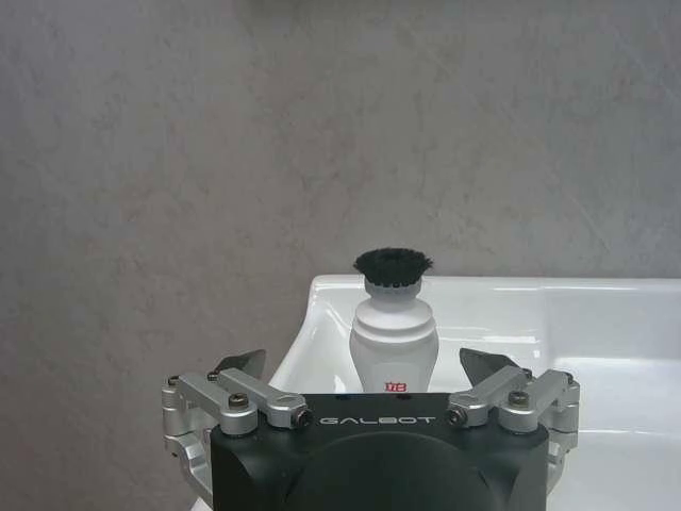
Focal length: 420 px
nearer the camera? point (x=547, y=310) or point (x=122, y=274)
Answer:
point (x=547, y=310)
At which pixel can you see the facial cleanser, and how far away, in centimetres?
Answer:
(x=393, y=330), 17.0 centimeters
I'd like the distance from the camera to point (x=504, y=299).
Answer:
34.8 centimeters
